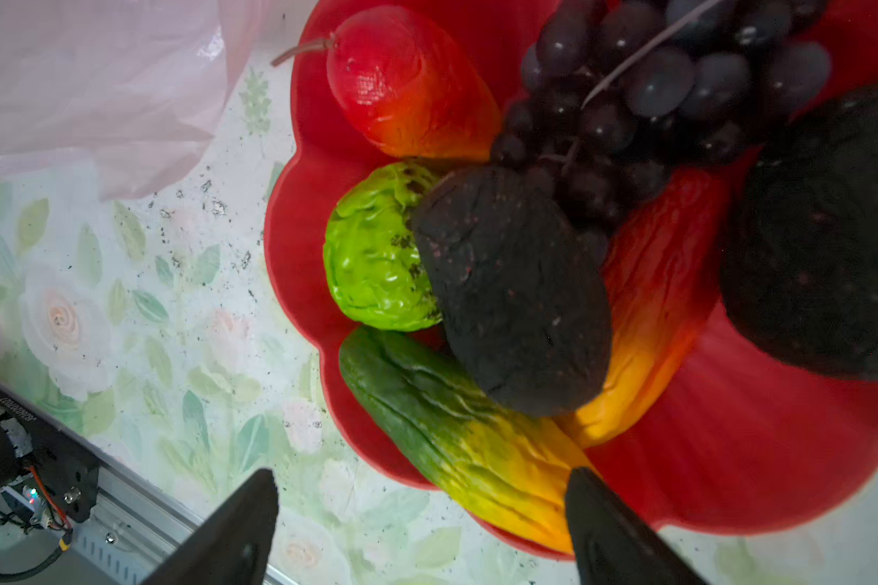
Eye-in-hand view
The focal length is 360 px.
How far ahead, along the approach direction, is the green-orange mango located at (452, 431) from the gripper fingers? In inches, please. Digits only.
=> 1.5
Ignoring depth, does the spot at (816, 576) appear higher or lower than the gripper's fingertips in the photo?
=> lower
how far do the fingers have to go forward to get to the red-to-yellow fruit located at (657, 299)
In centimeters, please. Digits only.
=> 5.2
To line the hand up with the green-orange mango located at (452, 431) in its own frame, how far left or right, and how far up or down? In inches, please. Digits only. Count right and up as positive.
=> [0.5, -0.9]
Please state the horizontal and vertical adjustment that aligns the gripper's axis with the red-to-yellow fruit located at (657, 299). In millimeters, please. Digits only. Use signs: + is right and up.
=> [88, 23]
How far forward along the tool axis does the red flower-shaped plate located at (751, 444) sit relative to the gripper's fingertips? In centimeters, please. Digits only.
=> 3.7
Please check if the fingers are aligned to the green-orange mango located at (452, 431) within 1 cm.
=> no
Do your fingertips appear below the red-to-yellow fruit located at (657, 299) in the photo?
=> yes
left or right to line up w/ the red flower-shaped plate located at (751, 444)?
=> right
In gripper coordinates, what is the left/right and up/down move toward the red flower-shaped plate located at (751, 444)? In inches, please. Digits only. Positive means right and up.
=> [5.2, -1.1]
